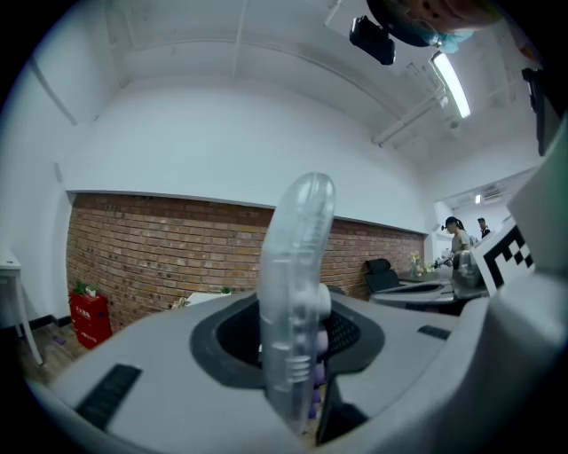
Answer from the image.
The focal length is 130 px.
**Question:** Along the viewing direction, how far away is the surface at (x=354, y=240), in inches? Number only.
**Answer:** 52.2

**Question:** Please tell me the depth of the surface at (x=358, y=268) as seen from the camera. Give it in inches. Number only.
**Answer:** 50.4

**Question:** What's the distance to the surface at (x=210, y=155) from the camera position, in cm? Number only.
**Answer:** 85.9

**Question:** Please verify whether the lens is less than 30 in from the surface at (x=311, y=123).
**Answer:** No.

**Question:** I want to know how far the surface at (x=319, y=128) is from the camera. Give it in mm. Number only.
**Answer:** 1288

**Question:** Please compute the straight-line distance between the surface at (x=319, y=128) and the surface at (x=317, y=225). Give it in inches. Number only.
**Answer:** 66.0

